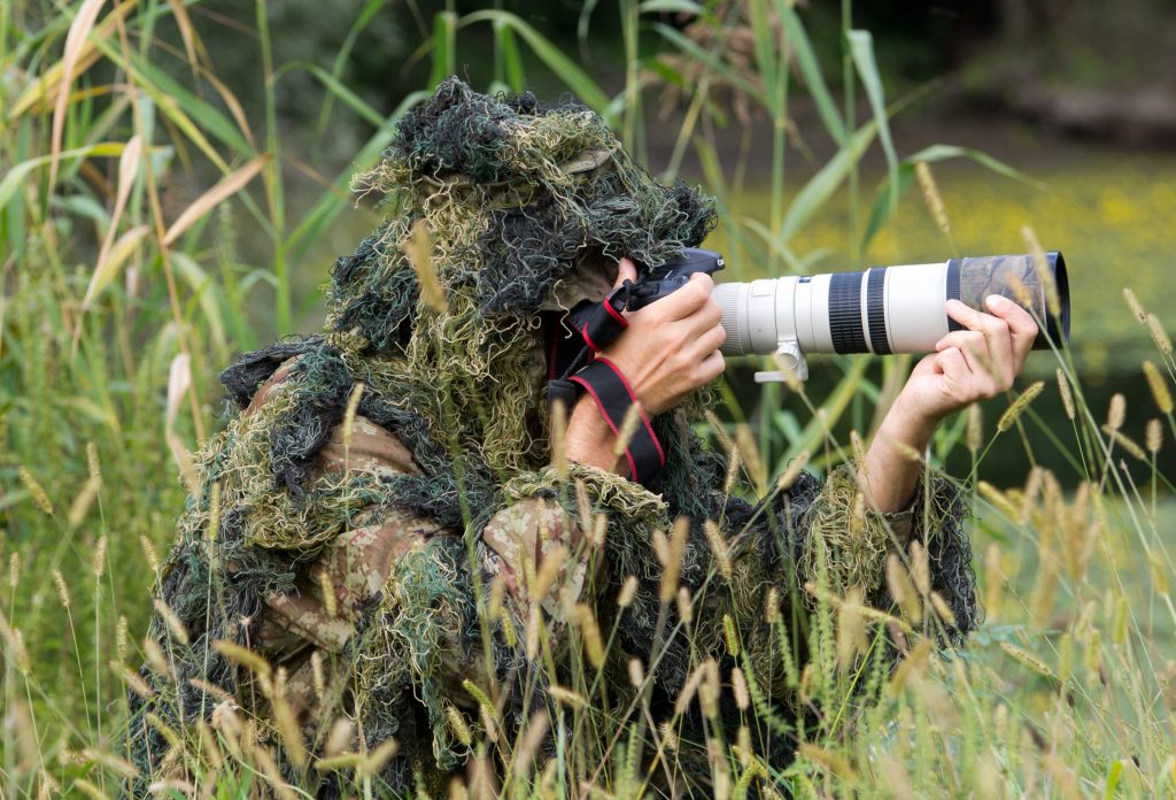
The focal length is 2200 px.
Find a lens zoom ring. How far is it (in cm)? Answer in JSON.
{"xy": [876, 310], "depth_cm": 205.2}
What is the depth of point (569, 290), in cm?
202.2
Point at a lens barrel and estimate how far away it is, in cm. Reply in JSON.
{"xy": [887, 305], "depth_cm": 204.9}
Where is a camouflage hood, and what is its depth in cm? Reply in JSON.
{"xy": [496, 252], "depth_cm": 201.4}
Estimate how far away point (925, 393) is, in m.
1.98
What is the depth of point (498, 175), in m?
2.02
